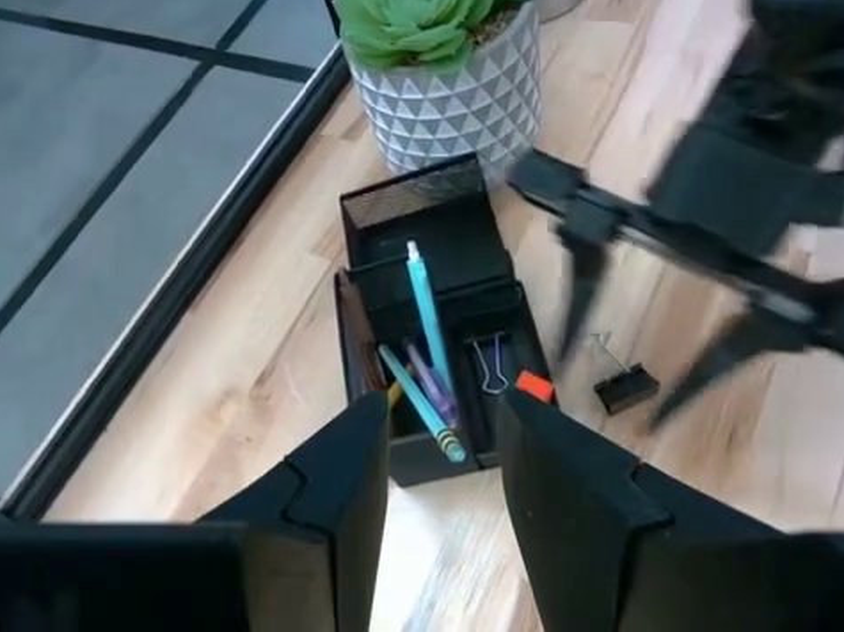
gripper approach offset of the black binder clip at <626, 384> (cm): 22
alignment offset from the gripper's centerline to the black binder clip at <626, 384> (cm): 13 right / 10 down
